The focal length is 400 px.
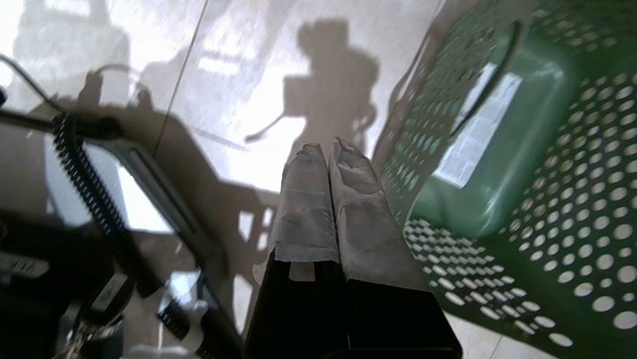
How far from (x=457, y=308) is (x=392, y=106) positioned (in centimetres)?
34.8

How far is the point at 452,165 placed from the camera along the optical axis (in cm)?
67.4

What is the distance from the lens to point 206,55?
0.630m

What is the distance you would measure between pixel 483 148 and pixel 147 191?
0.525m

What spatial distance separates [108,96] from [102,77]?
32mm

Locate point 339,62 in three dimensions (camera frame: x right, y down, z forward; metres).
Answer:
(0.031, -0.187, 0.641)

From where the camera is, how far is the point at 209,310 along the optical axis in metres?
0.467

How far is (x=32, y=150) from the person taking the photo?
0.394 metres

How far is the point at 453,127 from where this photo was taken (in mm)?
371

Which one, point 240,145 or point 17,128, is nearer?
point 17,128

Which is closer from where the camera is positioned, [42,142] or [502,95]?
[42,142]

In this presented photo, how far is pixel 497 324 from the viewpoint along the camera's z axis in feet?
1.313

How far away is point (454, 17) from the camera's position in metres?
0.638

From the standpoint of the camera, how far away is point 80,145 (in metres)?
0.393

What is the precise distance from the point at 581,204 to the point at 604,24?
23.2cm

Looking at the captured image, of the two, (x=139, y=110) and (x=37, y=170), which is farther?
(x=139, y=110)

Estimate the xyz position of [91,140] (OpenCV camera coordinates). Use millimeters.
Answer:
(-238, -41, 405)

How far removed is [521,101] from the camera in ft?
2.192

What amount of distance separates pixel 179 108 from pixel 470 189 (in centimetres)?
50.0

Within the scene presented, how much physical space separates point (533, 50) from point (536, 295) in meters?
0.372

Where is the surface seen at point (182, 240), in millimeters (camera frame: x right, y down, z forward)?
(-148, 65, 425)
